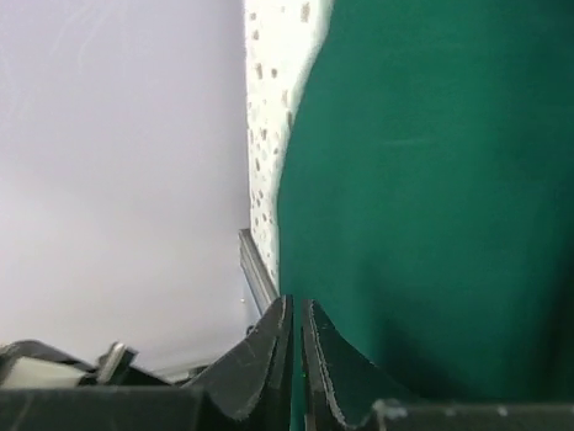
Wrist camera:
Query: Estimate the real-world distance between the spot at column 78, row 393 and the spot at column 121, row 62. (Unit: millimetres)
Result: 653 mm.
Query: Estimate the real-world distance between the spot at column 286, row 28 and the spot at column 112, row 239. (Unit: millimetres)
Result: 451 mm.
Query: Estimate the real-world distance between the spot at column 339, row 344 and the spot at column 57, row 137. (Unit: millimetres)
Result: 645 mm.
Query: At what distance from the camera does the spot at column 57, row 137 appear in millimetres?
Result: 650 mm.
